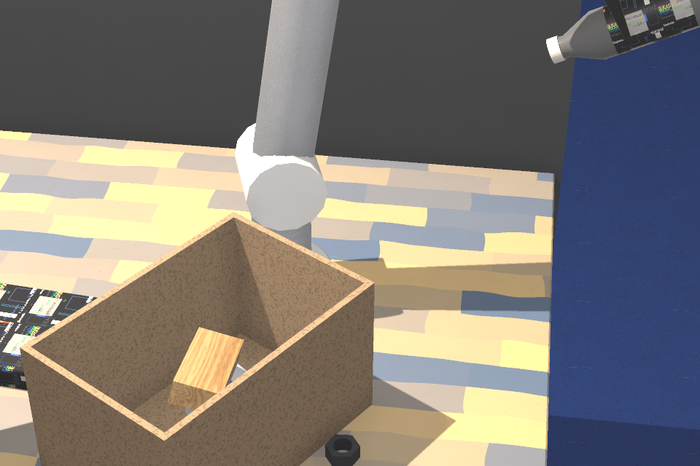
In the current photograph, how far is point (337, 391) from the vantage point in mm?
1418

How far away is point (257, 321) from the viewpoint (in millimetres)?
1551

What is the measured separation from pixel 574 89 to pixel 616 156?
36.0cm

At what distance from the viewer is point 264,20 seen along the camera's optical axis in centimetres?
179.5

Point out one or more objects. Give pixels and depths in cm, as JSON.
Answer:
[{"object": "block", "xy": [205, 368], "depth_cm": 134.2}]

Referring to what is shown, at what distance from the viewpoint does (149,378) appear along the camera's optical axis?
4.848 ft

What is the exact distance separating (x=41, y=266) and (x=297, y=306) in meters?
0.392

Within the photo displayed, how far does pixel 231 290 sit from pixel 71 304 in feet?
0.661

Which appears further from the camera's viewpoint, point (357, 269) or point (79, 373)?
point (357, 269)

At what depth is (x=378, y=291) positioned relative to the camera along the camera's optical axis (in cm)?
165.5

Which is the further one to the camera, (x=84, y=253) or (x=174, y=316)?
(x=84, y=253)

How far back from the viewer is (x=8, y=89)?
191.5 cm

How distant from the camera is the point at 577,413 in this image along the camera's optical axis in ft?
9.056

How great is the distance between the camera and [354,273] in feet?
4.610

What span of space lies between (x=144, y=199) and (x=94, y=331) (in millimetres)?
466

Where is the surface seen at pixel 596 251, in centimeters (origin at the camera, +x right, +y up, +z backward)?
(58.5, -4.4, -321.3)

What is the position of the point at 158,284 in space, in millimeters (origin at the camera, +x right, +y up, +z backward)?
(-202, -54, -1428)

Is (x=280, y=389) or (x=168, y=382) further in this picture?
(x=168, y=382)
